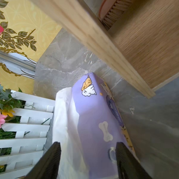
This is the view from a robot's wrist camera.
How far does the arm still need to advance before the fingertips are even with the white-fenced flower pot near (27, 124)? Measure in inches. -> The white-fenced flower pot near (27, 124): 5.5 in.
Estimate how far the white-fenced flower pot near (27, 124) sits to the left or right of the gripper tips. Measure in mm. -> Best guess: 161 mm left.
